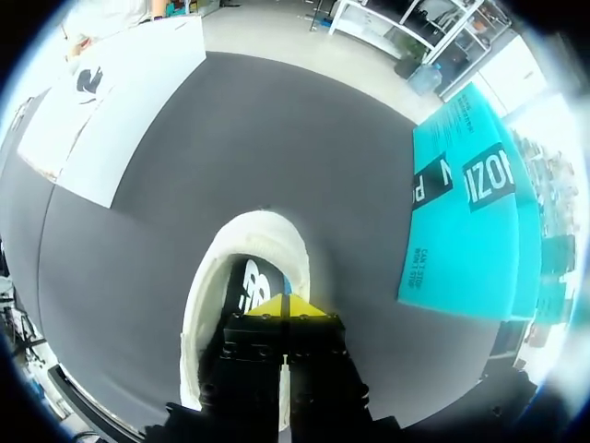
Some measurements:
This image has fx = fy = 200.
far object the spot at pixel x=298, y=118 vs the spot at pixel x=279, y=322	The spot at pixel x=298, y=118
the spot at pixel x=399, y=294 distance from viewpoint	0.20 m
estimated depth of the spot at pixel x=320, y=298	0.19 m
the spot at pixel x=197, y=341 camera depth	0.09 m
